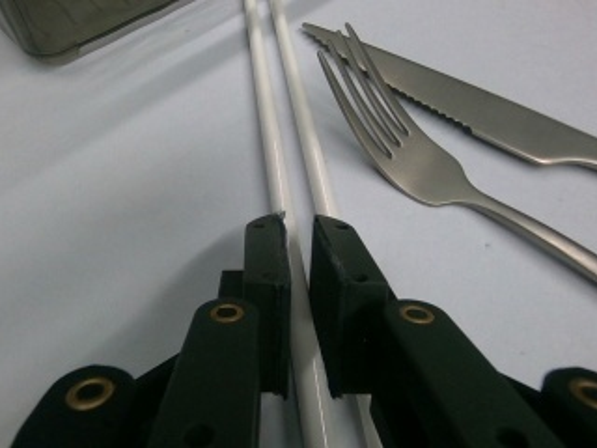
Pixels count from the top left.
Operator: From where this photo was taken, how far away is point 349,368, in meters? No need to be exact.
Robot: about 0.08 meters
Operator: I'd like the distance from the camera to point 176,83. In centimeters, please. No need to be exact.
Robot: about 14 centimeters
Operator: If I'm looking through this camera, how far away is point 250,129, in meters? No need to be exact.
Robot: about 0.13 meters
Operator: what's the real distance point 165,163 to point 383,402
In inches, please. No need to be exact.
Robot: about 4 inches
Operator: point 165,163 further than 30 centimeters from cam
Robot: no
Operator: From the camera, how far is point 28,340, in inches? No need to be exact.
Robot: about 4 inches
